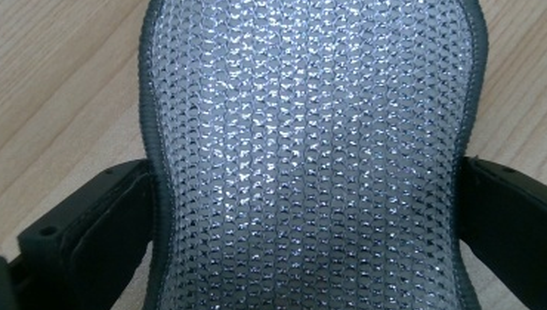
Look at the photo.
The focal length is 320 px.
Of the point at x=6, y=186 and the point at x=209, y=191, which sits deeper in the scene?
The point at x=6, y=186 is deeper.
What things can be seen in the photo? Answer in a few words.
A shiny grey scrubbing pad, black gripper fingers, a wood-grain surface
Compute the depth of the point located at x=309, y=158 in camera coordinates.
77 millimeters or so.
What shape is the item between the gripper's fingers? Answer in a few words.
Flat and oblong, with sides curving inward
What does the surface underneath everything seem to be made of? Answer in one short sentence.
It seems to be made of light wood or a wood-look laminate.
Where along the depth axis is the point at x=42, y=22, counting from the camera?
About 106 millimeters.
